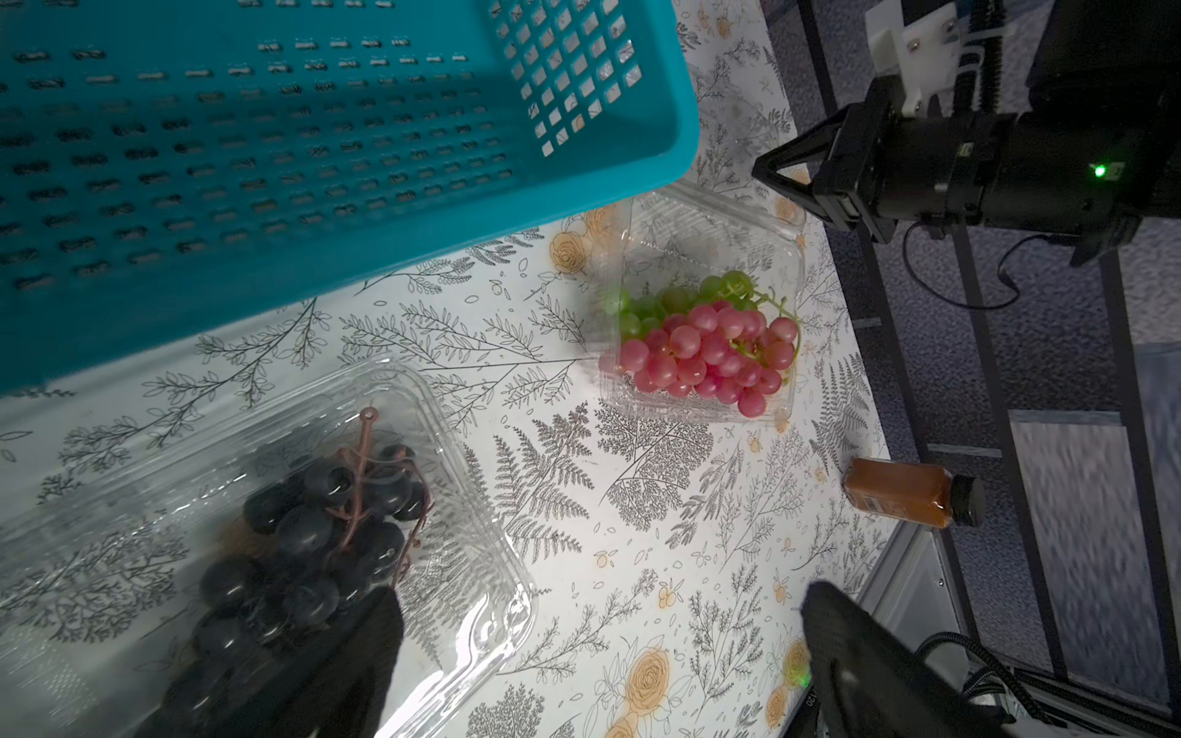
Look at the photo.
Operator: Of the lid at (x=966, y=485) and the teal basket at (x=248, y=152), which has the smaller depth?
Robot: the teal basket
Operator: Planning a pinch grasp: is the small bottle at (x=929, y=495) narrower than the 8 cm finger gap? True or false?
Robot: true
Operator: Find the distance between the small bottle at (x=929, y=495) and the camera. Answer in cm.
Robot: 38.3 cm
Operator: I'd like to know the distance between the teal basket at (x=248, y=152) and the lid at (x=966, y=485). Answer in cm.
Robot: 55.2 cm
